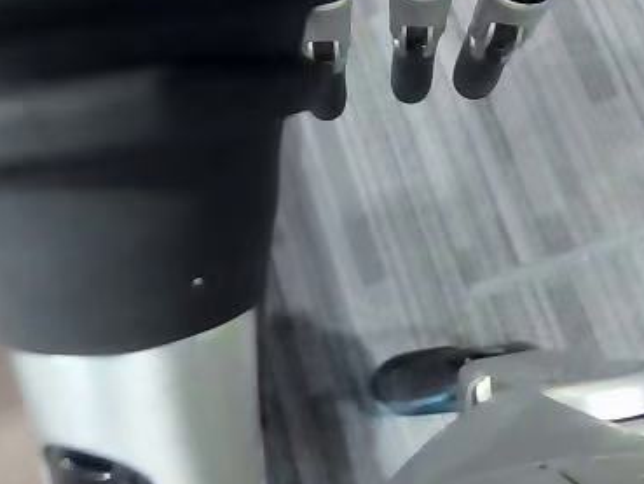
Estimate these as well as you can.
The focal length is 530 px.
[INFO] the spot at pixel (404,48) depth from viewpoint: 15.3 centimetres
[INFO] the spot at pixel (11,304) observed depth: 5.9 centimetres
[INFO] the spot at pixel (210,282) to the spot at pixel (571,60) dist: 68.6 centimetres
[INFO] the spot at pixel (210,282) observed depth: 6.2 centimetres
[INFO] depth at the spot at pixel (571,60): 62.7 centimetres
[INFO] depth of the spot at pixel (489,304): 59.4 centimetres
